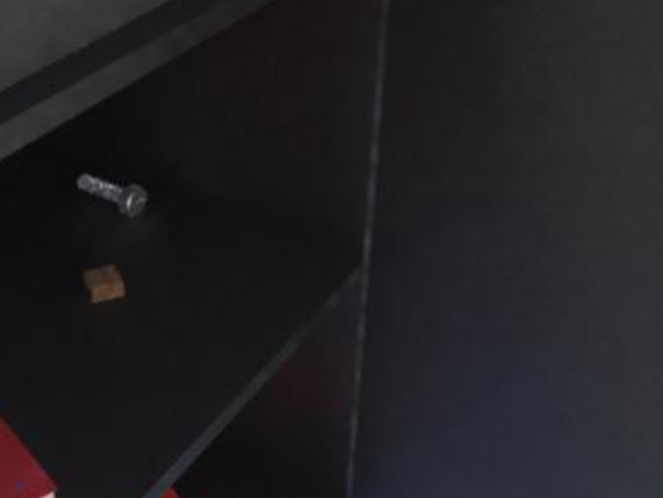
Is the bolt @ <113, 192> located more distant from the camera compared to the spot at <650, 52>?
Yes
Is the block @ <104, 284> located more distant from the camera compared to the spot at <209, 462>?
No
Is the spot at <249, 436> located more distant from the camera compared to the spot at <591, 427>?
Yes
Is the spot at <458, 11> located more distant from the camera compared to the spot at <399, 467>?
No
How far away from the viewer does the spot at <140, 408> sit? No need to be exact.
0.49 meters.
